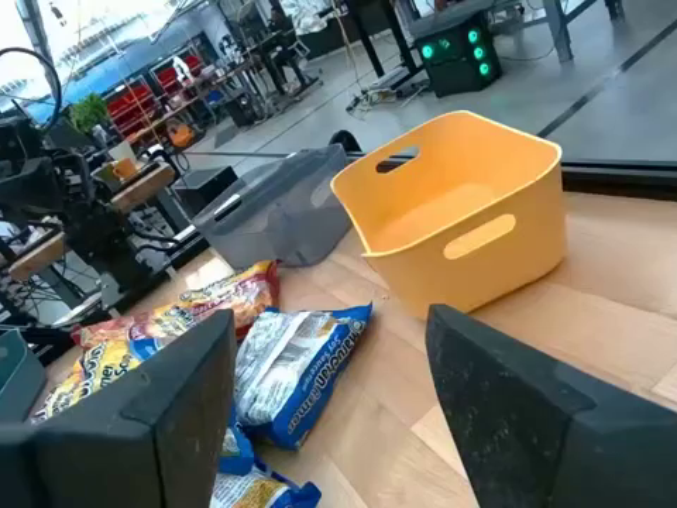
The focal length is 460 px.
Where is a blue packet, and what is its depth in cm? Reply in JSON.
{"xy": [295, 363], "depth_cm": 31.9}
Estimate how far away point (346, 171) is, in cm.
46.2
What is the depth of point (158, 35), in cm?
376.0
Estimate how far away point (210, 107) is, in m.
4.025
